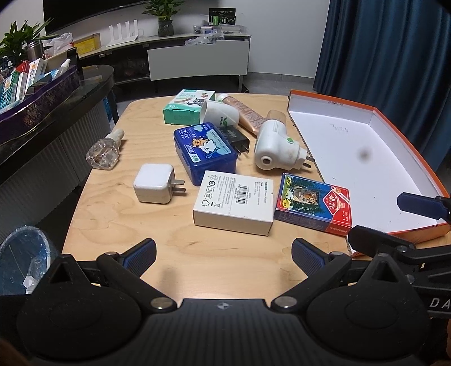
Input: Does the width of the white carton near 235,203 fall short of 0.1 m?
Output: Yes
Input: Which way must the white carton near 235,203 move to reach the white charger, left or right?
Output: Left
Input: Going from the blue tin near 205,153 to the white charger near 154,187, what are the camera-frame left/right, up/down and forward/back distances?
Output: 0.053 m to the left, 0.040 m down, 0.023 m back
